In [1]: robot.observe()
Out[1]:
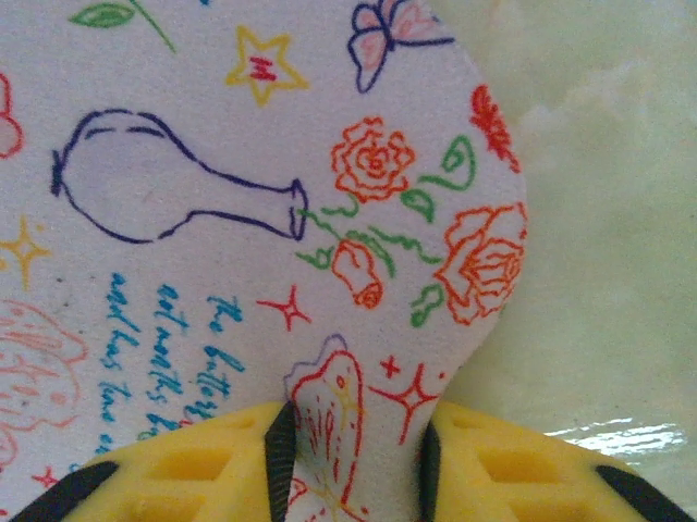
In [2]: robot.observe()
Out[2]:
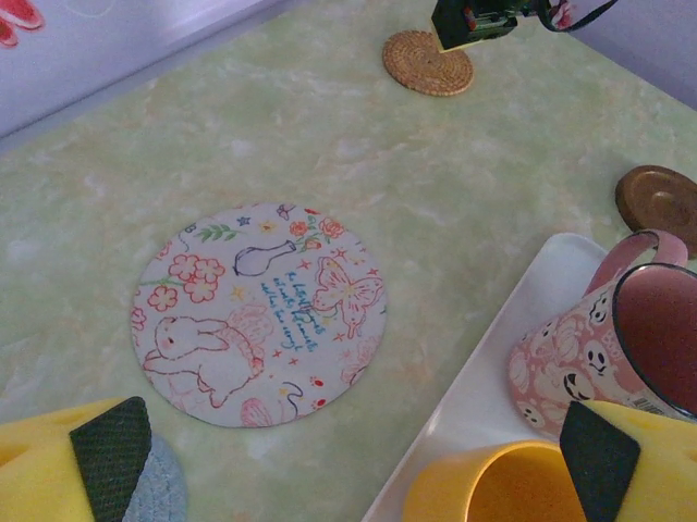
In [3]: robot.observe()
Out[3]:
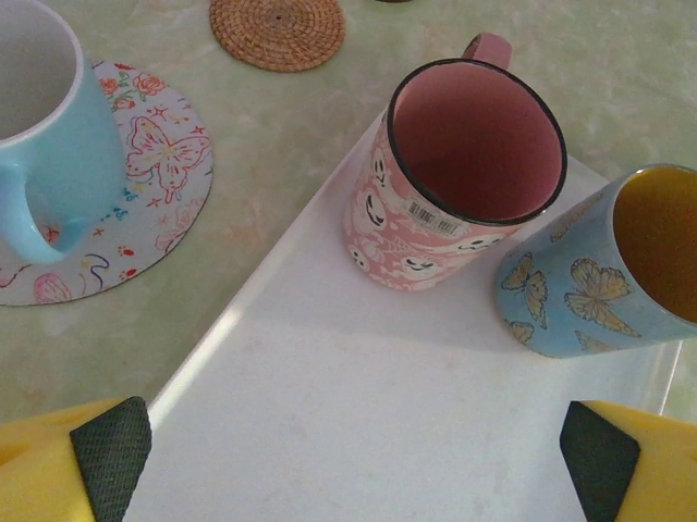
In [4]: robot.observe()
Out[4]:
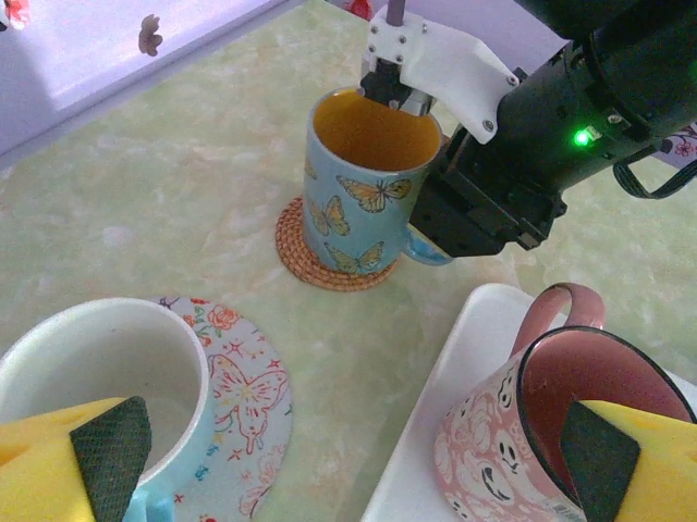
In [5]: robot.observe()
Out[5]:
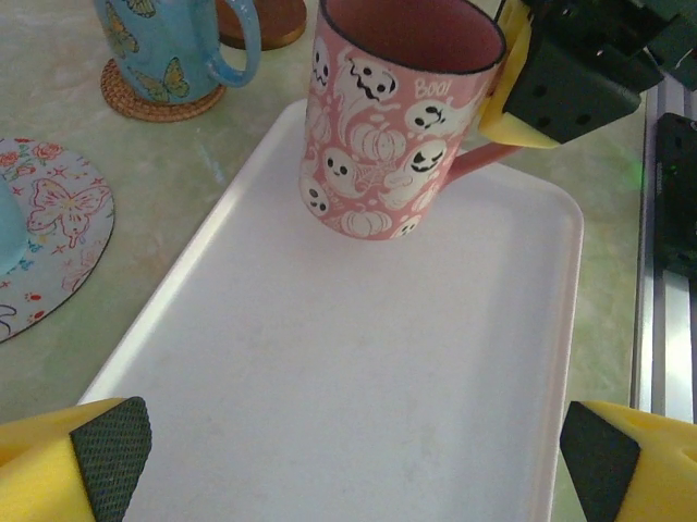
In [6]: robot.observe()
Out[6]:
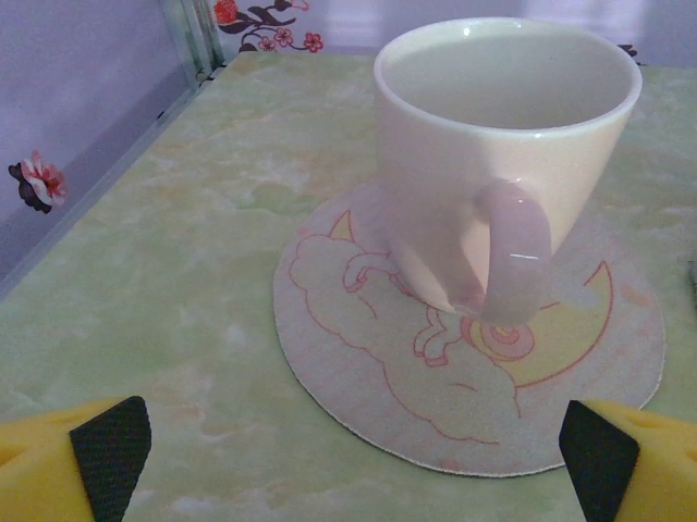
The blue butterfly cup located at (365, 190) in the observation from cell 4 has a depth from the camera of 259 mm.
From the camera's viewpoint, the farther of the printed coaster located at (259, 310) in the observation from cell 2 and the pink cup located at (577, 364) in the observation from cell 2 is the printed coaster.
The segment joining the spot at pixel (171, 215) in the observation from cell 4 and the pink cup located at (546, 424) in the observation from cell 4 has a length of 317 mm.
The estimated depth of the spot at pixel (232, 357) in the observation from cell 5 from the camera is 272 mm.
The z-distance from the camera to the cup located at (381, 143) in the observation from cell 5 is 198 mm.
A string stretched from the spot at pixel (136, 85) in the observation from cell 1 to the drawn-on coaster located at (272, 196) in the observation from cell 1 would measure 31 mm.
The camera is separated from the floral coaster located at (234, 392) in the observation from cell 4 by 279 mm.
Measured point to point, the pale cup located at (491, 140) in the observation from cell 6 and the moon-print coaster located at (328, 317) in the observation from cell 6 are 115 mm apart.
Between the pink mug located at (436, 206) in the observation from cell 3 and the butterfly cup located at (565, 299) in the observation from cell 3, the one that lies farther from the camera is the butterfly cup.
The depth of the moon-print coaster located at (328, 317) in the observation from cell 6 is 199 mm.
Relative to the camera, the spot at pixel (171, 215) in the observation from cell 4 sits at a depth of 352 mm.
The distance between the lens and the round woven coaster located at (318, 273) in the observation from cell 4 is 338 mm.
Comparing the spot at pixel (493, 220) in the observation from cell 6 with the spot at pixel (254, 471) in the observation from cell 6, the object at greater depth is the spot at pixel (254, 471) in the observation from cell 6.
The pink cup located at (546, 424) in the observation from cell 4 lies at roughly 271 mm from the camera.
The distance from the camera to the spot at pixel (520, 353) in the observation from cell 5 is 296 mm.
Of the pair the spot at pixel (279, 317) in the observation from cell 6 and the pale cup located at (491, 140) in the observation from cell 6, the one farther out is the spot at pixel (279, 317) in the observation from cell 6.
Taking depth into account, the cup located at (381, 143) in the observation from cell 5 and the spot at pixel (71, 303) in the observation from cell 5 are 228 mm apart.
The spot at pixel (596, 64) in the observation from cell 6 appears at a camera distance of 141 mm.
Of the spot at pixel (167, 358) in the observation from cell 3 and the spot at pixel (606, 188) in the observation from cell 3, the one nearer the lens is the spot at pixel (606, 188) in the observation from cell 3.
